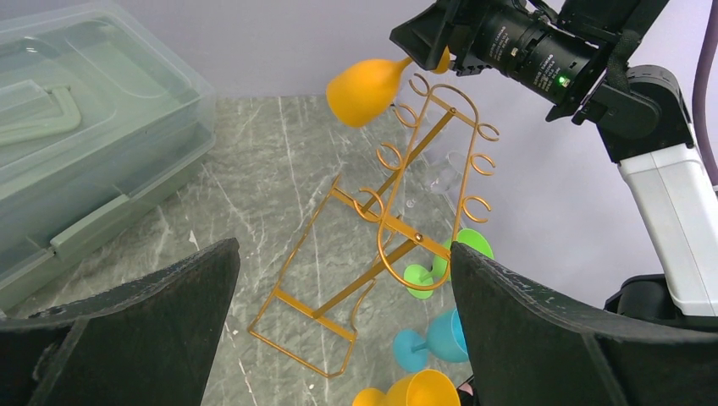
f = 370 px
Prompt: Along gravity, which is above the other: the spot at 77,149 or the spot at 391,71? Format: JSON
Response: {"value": "spot at 391,71"}

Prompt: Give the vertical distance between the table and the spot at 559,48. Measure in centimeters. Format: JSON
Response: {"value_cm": 49.0}

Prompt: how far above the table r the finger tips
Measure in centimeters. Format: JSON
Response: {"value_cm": 45.8}

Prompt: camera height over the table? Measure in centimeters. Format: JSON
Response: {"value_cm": 58.0}

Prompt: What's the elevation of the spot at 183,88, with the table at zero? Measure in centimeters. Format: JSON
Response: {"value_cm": 20.6}

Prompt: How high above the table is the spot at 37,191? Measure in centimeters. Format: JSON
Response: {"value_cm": 19.7}

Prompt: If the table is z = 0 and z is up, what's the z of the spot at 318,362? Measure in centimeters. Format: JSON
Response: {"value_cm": 0.0}

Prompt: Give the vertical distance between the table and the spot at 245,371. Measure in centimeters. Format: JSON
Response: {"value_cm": 0.0}

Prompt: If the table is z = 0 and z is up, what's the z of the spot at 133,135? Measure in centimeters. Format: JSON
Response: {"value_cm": 20.1}

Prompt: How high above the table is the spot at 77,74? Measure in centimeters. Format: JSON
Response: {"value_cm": 20.7}

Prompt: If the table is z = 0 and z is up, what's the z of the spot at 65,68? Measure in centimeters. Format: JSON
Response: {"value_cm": 20.8}

